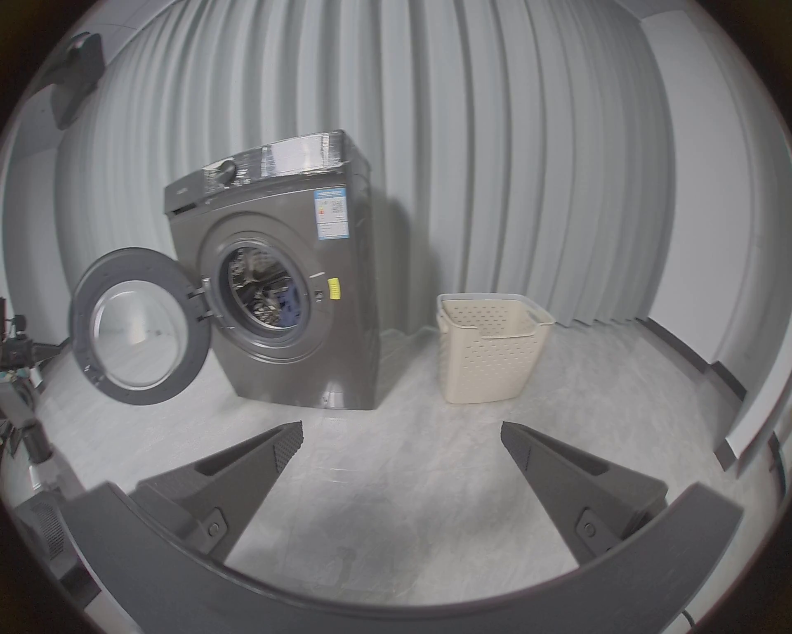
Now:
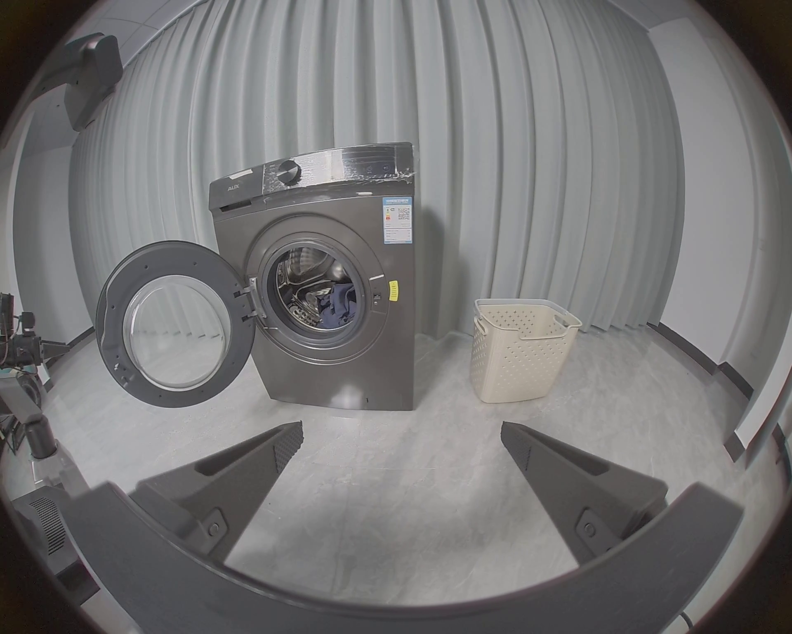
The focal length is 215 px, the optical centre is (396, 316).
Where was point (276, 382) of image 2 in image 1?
[241, 381]
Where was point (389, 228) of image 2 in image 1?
[323, 222]
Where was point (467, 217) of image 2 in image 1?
[436, 207]
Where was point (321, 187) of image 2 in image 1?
[256, 184]
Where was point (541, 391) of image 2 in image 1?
[511, 391]
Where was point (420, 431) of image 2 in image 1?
[378, 432]
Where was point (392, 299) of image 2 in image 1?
[334, 296]
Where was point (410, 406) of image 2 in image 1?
[371, 405]
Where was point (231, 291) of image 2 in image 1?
[184, 292]
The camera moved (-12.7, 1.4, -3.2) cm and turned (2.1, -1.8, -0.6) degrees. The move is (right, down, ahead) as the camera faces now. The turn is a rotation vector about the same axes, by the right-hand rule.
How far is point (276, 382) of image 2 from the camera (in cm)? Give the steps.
Same point in image 1: (241, 381)
Lens distortion: too large to triangulate
Depth ≈ 73.5 cm
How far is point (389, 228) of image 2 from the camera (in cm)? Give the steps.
Same point in image 1: (323, 222)
Lens distortion: too large to triangulate
Depth ≈ 48.4 cm
